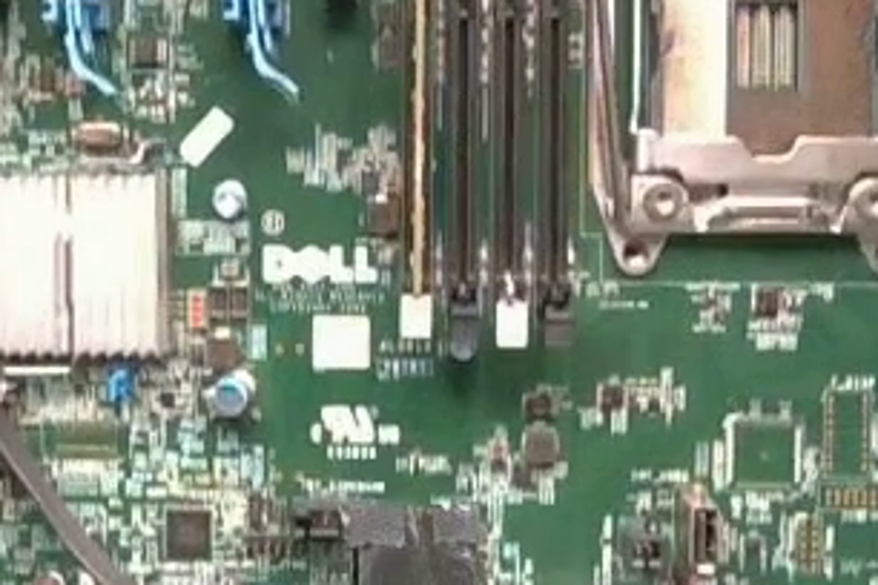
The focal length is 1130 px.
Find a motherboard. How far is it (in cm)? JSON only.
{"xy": [520, 110], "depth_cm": 25.9}
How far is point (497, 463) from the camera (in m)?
0.264
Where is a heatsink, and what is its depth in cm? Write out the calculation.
Location: (67, 242)
Edge pixels: (68, 170), (68, 357)
Size in the image = 357 − 170 = 187 px
Actual size ≈ 4.3 cm
Distance from the camera = focal length × actual size ÷ size in the image = 1130 × 4.3 ÷ 187 = 26.0 cm
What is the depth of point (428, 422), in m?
0.265
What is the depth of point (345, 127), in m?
0.264
